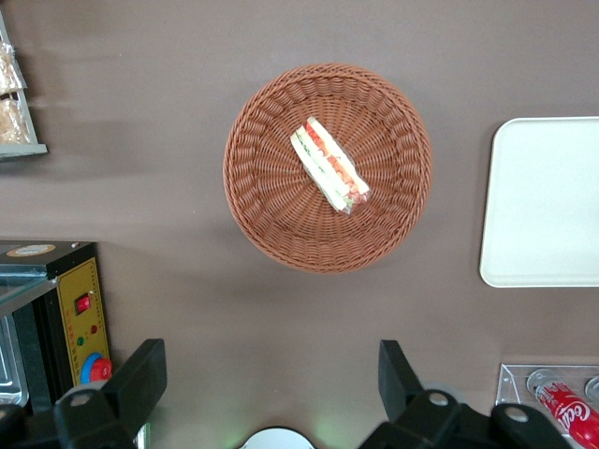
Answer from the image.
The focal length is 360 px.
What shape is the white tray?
It is a rectangle with rounded corners.
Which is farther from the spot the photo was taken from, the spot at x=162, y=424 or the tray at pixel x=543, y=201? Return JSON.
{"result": "spot at x=162, y=424"}
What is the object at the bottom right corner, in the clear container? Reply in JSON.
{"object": "red bottle"}
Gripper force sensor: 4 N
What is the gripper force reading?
4 N
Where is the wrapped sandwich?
In the round basket
